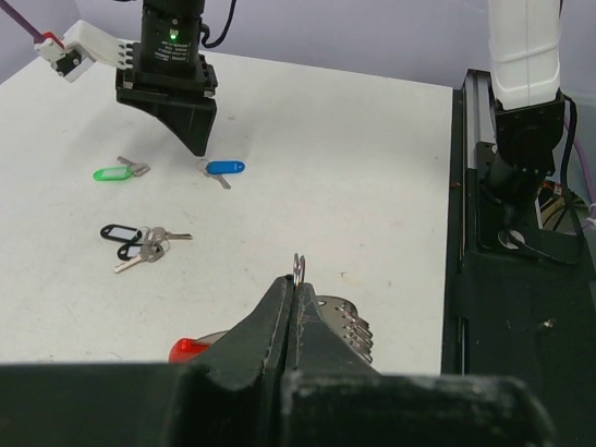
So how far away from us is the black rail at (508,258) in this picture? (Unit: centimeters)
About 46.6 centimeters.
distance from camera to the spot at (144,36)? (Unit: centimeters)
It's roughly 42.5 centimeters from the lens.
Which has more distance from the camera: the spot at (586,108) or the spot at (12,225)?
The farther one is the spot at (586,108).
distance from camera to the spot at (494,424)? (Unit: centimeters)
Roughly 3.0 centimeters from the viewpoint.
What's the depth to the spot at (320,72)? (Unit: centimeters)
73.3 centimeters.
